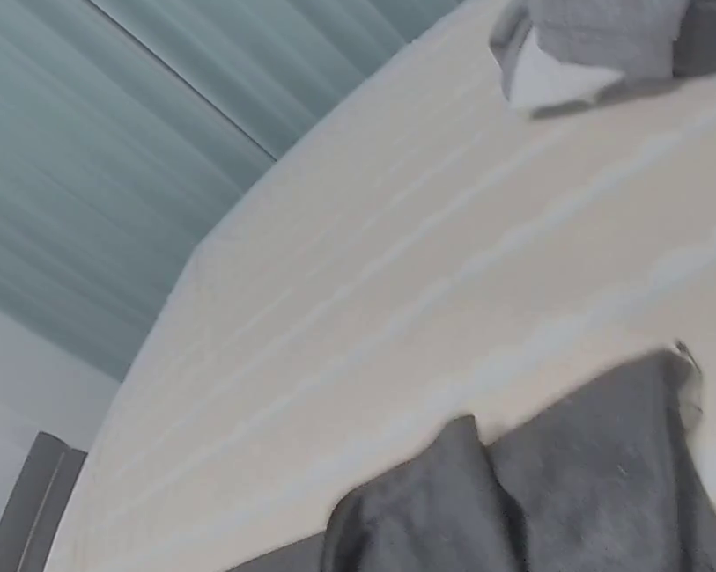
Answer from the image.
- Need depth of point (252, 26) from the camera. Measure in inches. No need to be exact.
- 54 in
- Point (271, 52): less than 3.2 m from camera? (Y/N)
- Y
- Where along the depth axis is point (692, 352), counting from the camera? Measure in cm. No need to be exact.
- 13 cm
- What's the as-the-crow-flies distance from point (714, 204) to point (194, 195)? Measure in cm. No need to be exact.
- 180 cm
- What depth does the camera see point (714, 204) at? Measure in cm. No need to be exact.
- 16 cm
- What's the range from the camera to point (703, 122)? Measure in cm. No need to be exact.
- 19 cm
